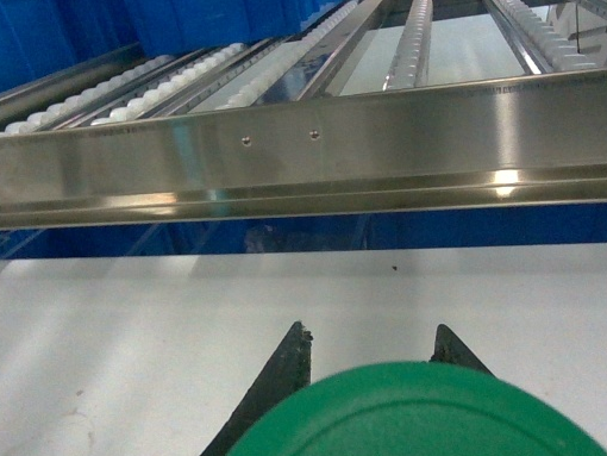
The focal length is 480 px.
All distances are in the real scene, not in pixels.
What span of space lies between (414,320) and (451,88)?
19.1 centimetres

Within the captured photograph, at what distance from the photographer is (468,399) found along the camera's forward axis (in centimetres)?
6.8

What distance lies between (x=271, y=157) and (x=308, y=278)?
0.14 meters

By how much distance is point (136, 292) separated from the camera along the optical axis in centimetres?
50.9

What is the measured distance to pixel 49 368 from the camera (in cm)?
45.4

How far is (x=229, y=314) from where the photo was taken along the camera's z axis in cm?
45.1

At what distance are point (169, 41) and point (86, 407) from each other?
0.69 metres

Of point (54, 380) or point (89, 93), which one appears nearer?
point (54, 380)

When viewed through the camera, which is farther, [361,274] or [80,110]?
[80,110]

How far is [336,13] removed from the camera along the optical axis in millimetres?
933

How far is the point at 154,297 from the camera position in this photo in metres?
0.50

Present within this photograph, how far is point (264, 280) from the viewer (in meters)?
0.47

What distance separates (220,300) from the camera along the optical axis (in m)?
0.47

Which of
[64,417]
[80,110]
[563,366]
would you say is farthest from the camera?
[80,110]

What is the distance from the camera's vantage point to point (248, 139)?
387 mm

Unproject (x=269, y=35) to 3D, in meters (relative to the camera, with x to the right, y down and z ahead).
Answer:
(-0.058, -0.338, 0.840)

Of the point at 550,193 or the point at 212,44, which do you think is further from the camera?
the point at 212,44

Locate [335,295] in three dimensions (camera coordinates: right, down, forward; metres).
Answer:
(0.030, 0.062, 0.437)

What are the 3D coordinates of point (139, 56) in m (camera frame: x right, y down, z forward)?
(-0.312, -0.329, 0.927)

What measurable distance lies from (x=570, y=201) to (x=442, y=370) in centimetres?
32.6

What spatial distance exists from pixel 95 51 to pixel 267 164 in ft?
2.25

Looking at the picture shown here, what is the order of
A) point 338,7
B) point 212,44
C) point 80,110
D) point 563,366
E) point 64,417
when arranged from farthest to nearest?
point 338,7, point 212,44, point 80,110, point 64,417, point 563,366

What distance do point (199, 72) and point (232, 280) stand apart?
37.0cm
